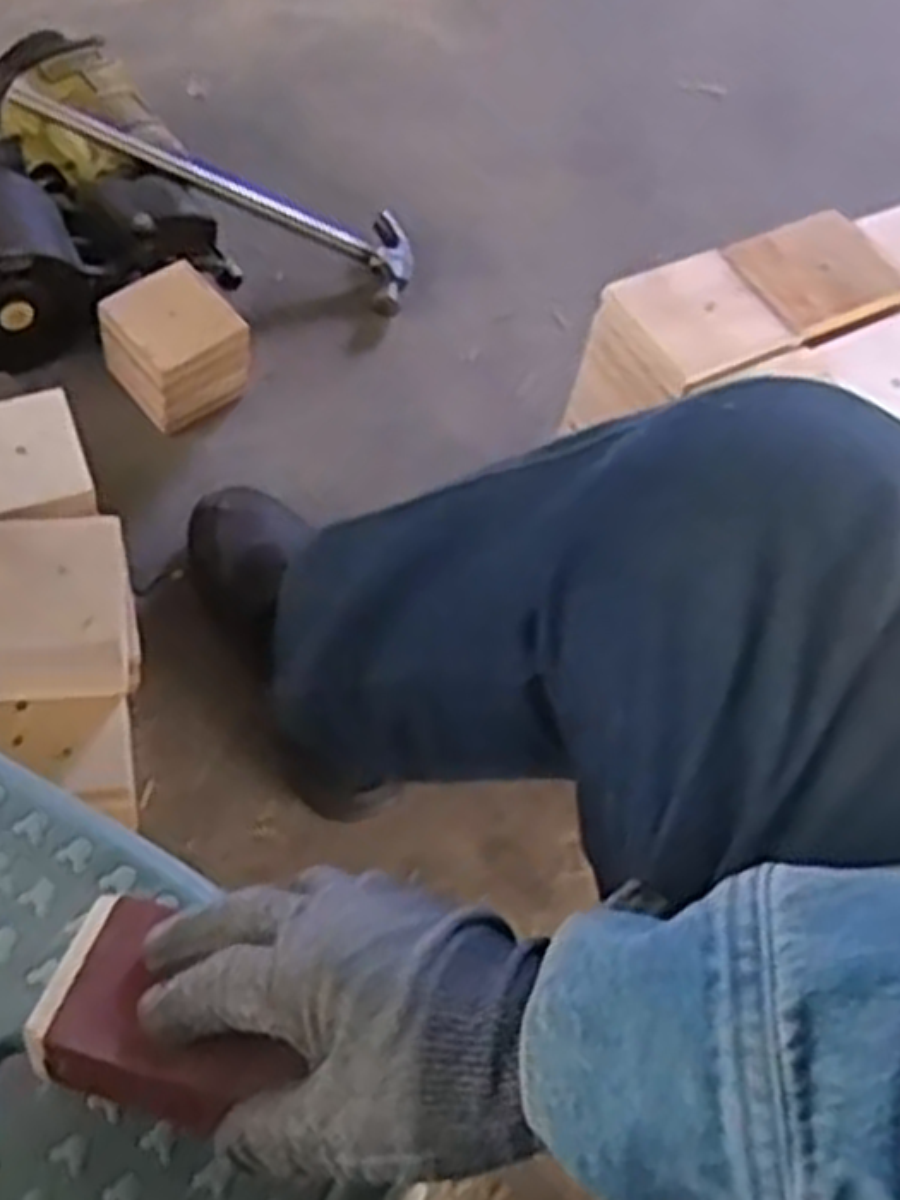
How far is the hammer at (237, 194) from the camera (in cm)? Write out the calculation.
Opposite edges: (16, 79), (400, 298)
Real span parallel to the image plane ≈ 38.6 cm
Apparent span = √((400 − 16)² + (298 − 79)²) = 442 px
Focal length ≈ 1290 px
Depth = focal length × real span ÷ apparent span = 1290 × 38.6 ÷ 442 = 112.7 cm
